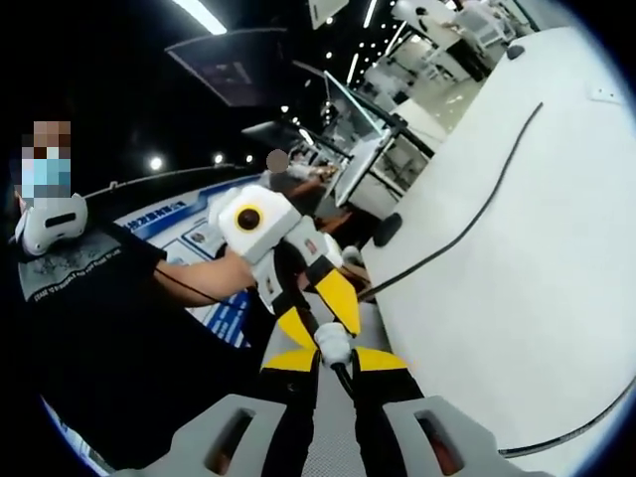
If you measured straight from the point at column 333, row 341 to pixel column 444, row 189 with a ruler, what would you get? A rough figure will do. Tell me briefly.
Straight line: 0.4 m.
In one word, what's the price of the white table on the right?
Unknown
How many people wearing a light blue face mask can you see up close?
There is one person wearing a light blue face mask up close.
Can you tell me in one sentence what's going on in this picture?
A tilted fisheye view shows a person in a dark shirt and face mask holding a white gripper device with yellow tips beside a white table, in a room with screens and ceiling lights.
